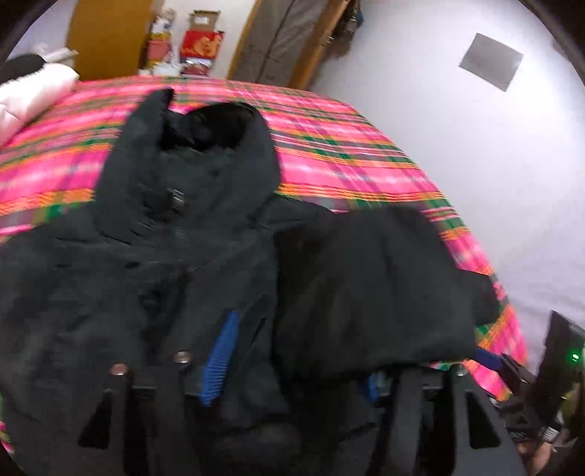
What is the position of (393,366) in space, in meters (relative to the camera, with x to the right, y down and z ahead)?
(0.040, 0.050, 0.073)

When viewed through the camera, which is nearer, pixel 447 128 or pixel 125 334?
pixel 125 334

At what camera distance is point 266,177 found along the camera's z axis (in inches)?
10.55

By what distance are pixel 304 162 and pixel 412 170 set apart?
1.411 ft

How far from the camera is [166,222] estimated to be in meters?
0.21

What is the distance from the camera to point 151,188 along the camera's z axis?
0.683 feet

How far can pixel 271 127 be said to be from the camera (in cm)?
57.0

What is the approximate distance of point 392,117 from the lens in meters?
1.42

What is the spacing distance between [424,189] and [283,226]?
563 millimetres

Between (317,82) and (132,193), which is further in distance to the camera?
(317,82)

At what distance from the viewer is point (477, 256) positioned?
0.48 meters

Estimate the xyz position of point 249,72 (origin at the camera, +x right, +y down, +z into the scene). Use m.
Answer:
(-0.519, -2.112, 2.293)

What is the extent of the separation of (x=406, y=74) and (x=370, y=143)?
1172 mm

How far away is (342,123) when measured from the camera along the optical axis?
2.601 feet

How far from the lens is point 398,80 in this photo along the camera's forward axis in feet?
4.24

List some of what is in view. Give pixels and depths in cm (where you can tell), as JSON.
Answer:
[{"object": "hood", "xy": [202, 154], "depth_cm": 30.0}, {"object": "pale pink garment", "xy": [28, 97]}, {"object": "white wall", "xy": [476, 164]}, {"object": "jacket", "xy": [142, 276], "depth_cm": 16.7}]

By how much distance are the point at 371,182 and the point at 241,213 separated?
0.41m

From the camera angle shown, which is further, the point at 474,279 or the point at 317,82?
the point at 317,82
